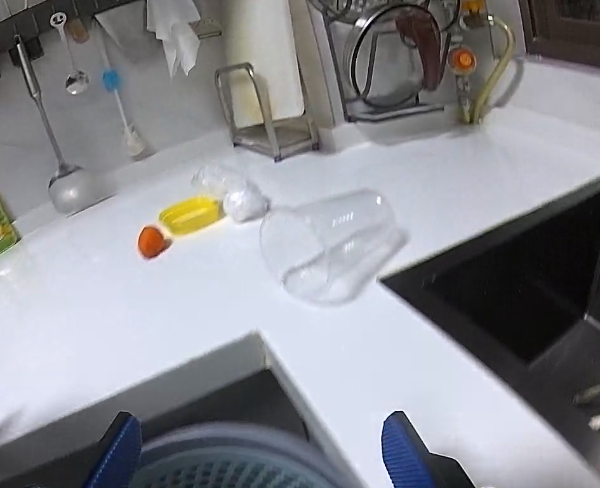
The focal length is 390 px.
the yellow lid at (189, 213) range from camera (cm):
47
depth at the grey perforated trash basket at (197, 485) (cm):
28
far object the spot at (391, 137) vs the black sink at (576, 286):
spot at (391, 137)
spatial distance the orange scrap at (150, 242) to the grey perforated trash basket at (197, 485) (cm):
25
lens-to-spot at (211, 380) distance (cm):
26
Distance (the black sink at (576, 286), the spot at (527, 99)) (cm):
35
